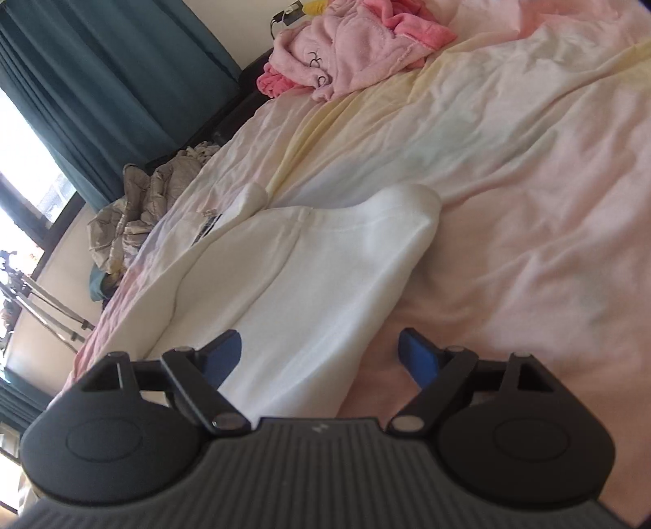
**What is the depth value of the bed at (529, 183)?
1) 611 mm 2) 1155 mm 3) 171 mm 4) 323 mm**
3) 171 mm

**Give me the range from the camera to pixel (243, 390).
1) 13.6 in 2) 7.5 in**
2) 7.5 in

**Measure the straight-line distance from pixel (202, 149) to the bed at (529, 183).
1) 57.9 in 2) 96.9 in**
1) 57.9 in

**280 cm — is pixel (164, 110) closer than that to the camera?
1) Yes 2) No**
1) Yes

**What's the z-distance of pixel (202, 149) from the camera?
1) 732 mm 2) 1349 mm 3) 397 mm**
2) 1349 mm

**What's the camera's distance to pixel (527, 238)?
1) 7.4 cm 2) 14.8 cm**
2) 14.8 cm

